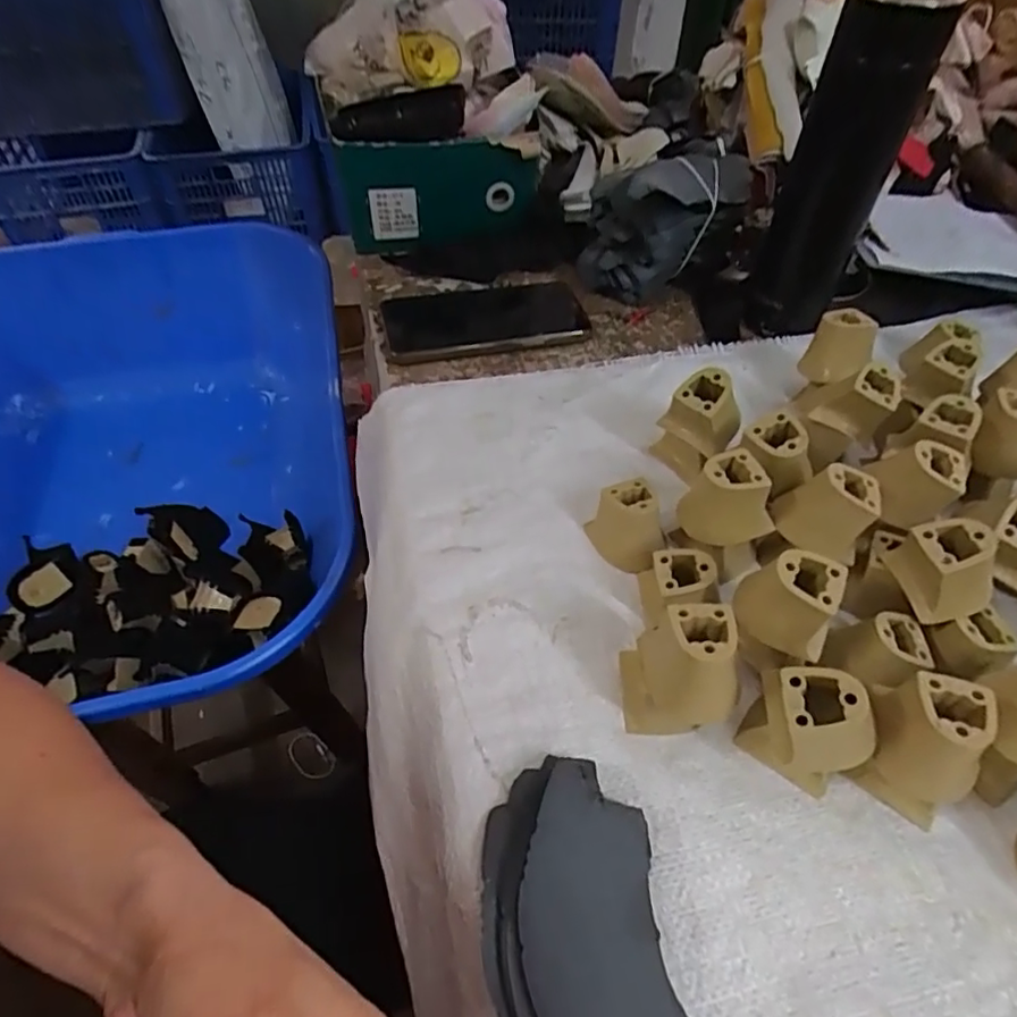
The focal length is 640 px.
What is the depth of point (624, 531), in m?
0.359
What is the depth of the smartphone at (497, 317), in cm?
52.9
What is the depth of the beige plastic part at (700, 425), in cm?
40.3
